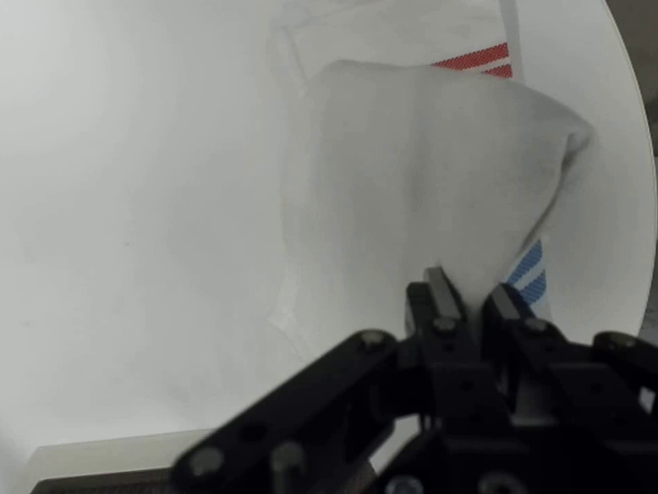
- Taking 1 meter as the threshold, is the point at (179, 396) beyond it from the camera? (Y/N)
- N
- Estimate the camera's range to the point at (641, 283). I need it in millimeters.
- 446 millimeters
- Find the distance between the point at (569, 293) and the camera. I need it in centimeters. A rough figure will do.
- 45 centimeters
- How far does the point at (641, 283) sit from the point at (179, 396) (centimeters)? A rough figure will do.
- 48 centimeters
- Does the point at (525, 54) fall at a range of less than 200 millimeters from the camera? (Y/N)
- N
